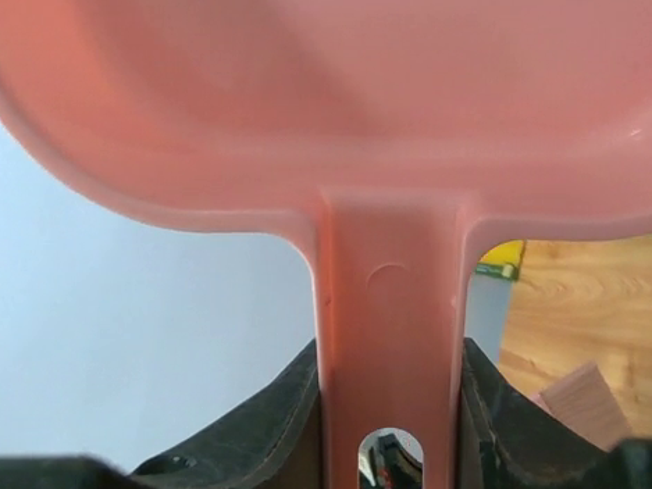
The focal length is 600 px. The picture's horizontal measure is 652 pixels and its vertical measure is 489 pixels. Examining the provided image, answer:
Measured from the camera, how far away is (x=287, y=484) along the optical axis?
7.3 cm

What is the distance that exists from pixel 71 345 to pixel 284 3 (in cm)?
88.3

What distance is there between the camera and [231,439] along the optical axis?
8.2 centimetres

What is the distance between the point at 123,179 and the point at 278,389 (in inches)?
1.73

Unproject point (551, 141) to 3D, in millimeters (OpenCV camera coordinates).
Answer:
(45, -21, 115)

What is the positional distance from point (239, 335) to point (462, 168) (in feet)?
2.85

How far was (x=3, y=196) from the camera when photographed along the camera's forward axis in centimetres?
88.2

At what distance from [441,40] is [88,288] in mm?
879

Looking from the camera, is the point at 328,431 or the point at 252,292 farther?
the point at 252,292

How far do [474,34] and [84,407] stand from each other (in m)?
0.92

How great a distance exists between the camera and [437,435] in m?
0.11

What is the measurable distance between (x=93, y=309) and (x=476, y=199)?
2.918 ft

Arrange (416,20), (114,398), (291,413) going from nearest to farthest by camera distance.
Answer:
(291,413) < (416,20) < (114,398)

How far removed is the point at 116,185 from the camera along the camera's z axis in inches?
4.06

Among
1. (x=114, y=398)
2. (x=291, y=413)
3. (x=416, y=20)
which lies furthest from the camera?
(x=114, y=398)

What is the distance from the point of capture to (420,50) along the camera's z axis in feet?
0.38

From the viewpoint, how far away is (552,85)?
11.2 centimetres

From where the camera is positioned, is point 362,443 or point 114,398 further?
point 114,398

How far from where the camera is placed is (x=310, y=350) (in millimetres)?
123

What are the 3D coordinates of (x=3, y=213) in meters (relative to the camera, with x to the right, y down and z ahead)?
(-0.445, -0.042, 0.882)

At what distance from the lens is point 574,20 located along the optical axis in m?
0.11

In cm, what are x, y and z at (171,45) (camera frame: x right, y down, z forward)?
(-2.9, -3.8, 12.1)
